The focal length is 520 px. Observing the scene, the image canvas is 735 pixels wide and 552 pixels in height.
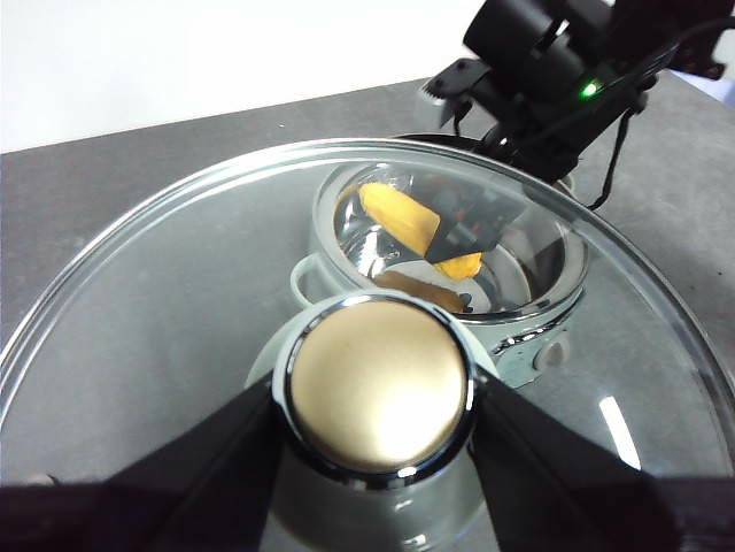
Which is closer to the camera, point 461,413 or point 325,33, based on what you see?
point 461,413

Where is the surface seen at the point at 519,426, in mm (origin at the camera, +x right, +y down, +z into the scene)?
(26, 27, 96)

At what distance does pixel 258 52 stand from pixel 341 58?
0.13m

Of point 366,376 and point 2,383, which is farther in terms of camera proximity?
point 2,383

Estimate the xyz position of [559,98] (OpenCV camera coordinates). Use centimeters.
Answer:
(11.8, -11.5, 33.7)

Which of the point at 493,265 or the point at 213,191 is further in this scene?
the point at 493,265

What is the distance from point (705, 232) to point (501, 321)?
461mm

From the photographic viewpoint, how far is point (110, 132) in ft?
2.35

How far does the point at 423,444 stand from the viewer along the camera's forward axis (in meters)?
0.10

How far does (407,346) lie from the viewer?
10.6cm

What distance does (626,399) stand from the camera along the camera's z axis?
0.50m

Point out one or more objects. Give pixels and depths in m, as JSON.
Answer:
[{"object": "lid", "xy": [173, 334], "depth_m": 0.452}]

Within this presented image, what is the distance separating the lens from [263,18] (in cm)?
70.9

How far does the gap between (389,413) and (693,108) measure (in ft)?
3.34

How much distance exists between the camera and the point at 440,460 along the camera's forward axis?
0.10 meters

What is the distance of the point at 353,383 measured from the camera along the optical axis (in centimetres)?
10.2

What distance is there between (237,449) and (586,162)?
2.527ft

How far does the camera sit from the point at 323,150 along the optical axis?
23.7cm
